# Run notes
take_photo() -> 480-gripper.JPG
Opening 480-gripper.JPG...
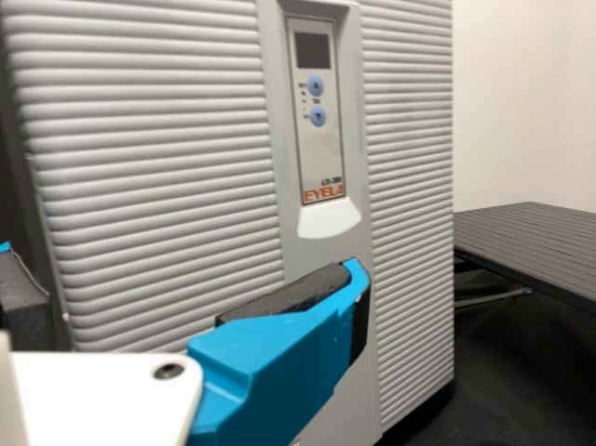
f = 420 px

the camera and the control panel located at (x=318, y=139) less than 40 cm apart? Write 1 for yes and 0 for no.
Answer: 1
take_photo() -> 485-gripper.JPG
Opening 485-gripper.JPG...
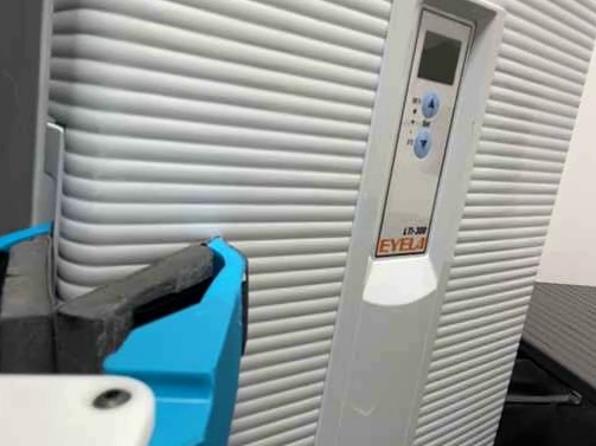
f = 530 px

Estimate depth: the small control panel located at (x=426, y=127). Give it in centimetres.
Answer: 24.8 cm
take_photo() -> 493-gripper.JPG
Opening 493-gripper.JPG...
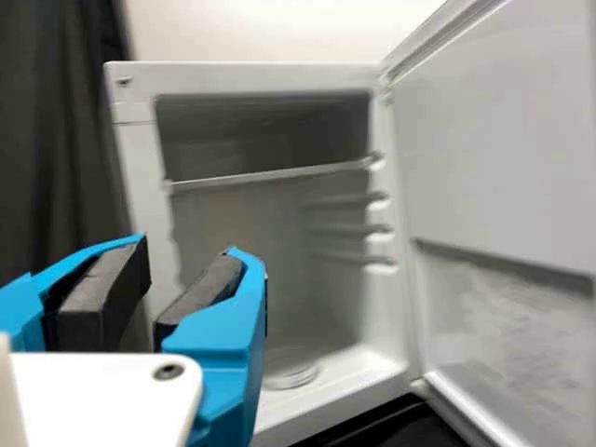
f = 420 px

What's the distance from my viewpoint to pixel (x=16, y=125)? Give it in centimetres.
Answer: 56.6 cm
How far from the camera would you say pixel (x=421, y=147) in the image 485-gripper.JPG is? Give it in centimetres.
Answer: 25.0 cm
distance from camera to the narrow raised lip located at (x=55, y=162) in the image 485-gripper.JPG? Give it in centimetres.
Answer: 16.8 cm
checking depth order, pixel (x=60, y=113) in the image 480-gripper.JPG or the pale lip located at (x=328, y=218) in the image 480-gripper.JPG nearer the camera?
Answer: Pixel (x=60, y=113) in the image 480-gripper.JPG
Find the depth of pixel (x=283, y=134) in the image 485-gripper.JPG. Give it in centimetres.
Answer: 20.0 cm
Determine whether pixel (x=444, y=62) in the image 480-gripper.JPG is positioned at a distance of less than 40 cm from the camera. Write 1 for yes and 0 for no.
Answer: 1
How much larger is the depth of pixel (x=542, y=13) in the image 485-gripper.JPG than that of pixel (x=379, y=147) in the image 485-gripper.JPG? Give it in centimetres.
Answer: 4.5 cm
